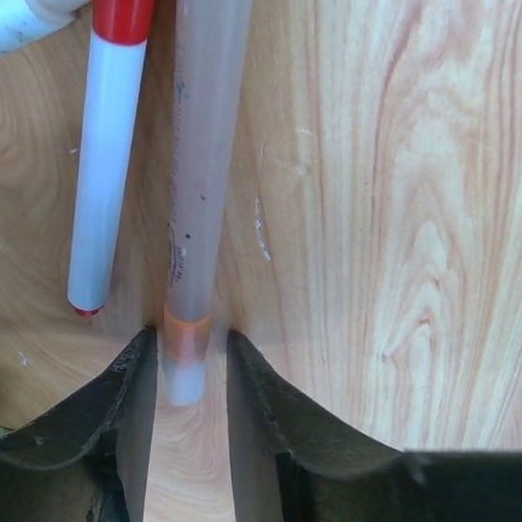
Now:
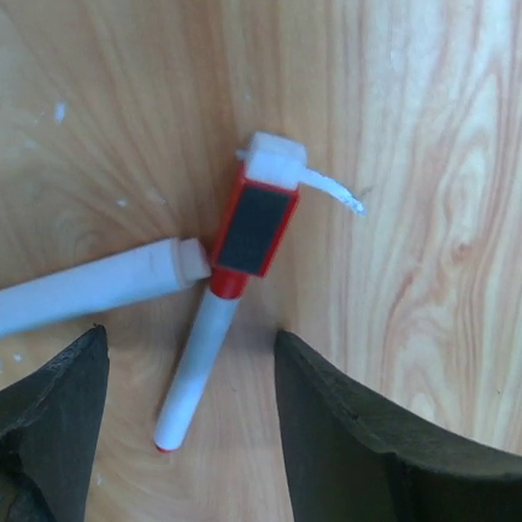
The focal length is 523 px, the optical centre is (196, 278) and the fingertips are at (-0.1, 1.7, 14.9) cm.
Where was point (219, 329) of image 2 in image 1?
[122, 104]
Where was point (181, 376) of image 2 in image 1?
[83, 196]
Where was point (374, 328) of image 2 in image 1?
[361, 111]
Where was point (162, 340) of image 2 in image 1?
[54, 144]
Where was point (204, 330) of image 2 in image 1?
[97, 108]
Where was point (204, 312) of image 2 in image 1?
[93, 75]
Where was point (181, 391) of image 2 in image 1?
[87, 219]
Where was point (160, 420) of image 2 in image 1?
[72, 268]
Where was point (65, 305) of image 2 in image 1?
out of view
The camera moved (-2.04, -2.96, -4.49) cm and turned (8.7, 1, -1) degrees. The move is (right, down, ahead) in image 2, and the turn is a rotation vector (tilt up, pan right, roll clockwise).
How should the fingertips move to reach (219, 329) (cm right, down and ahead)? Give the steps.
In image 1: (122, 104)
Lens distortion: small
With the camera's turn undone = (122, 104) rotated by (-8.7, -1, 1) degrees = (118, 187)
Shift in y = 187 - 329 = -142 px
Pixels from centre = 187 - 278 = -91 px
Depth = (focal length * move down - pixels from centre * move ahead) / shift = (523 * (-2.96) - (-91) * (-4.49)) / (-142) = (-1548.08 - 408.59) / (-142) = -1956.67 / (-142) = 13.8 cm
Right of the camera = (x - centre x) * depth / focal length = (219 - 196) * 13.8 / 523 = 0.6 cm
Down from the camera = (y - centre y) * depth / focal length = (329 - 278) * 13.8 / 523 = 1.3 cm
Offset = (right, down, depth) - fingertips = (0.6, 1.3, 13.8) - (-0.1, 1.7, 14.9) = (0.7, -0.4, -1.1) cm
Would closing now pinch that exact spot? maybe
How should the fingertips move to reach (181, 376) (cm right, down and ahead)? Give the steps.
In image 1: (83, 196)
Lens distortion: small
With the camera's turn undone = (83, 196) rotated by (-8.7, -1, 1) degrees = (76, 274)
Shift in x = 76 - 181 = -105 px
Pixels from centre = 76 - 196 = -120 px
Depth = (focal length * move right - pixels from centre * move ahead) / shift = (523 * (-2.04) - (-120) * (-4.49)) / (-105) = (-1066.92 - 538.8) / (-105) = -1605.72 / (-105) = 15.3 cm
Right of the camera = (x - centre x) * depth / focal length = (181 - 196) * 15.3 / 523 = -0.4 cm
Down from the camera = (y - centre y) * depth / focal length = (376 - 278) * 15.3 / 523 = 2.9 cm
Offset = (right, down, depth) - fingertips = (-0.4, 2.9, 15.3) - (-0.1, 1.7, 14.9) = (-0.3, 1.2, 0.4) cm
Would closing now pinch that exact spot? yes
